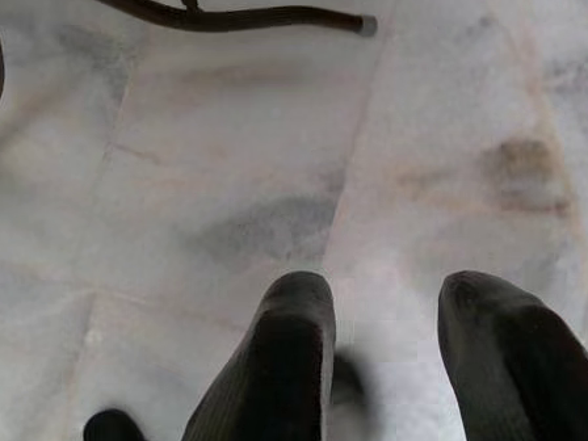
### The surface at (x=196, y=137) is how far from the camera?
Around 0.728 m.

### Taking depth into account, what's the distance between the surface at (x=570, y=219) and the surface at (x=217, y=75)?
0.497 m

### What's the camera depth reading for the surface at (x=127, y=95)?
Roughly 0.756 m.

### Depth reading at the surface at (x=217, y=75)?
Somewhere near 0.742 m.

